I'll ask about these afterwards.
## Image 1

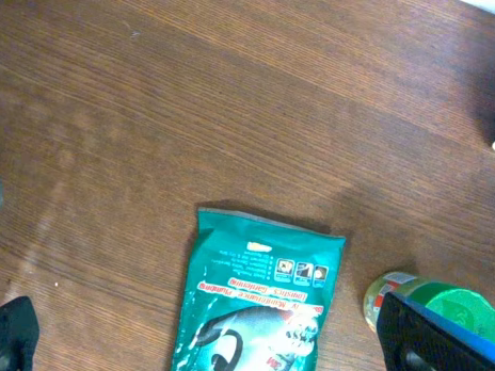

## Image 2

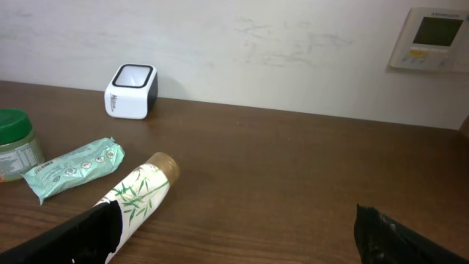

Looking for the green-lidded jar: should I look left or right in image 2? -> left
